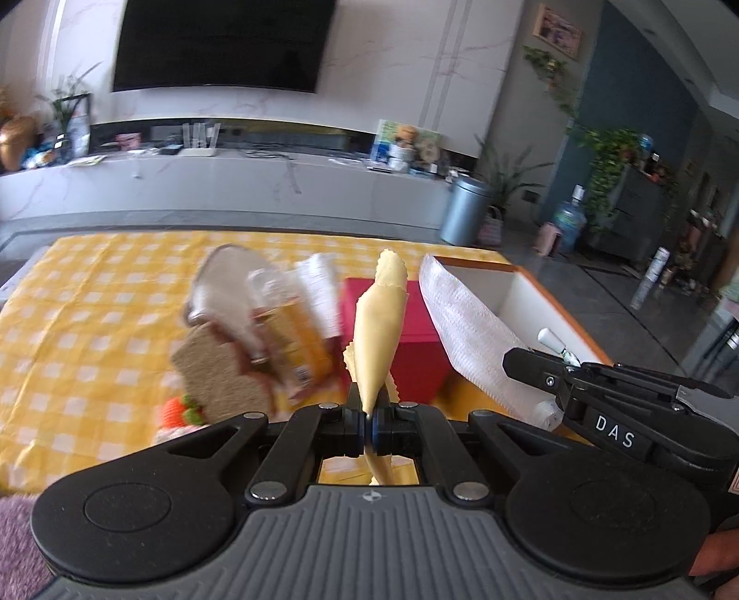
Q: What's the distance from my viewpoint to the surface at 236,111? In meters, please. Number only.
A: 1.62
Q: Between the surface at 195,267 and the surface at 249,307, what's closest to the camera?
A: surface at 249,307
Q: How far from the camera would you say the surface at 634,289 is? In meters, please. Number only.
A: 2.41
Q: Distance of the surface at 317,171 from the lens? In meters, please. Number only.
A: 1.74
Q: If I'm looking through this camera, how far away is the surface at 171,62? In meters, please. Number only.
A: 1.25
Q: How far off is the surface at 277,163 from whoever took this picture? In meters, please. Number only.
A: 1.66
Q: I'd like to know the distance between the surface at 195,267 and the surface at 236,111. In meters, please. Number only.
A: 1.56
